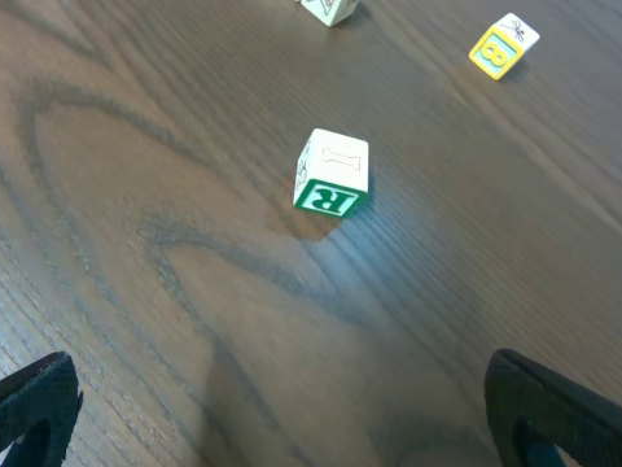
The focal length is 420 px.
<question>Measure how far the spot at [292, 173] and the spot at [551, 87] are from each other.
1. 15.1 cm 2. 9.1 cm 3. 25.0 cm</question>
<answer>3</answer>
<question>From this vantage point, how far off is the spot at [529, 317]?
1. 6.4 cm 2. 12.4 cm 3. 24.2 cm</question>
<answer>3</answer>
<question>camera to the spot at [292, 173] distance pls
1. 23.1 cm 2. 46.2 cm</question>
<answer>1</answer>
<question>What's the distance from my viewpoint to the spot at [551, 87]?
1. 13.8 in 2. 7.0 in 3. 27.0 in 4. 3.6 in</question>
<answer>1</answer>
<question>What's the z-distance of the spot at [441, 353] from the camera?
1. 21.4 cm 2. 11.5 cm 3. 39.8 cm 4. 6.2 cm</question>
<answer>1</answer>
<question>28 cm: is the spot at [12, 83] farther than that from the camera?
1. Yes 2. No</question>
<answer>2</answer>
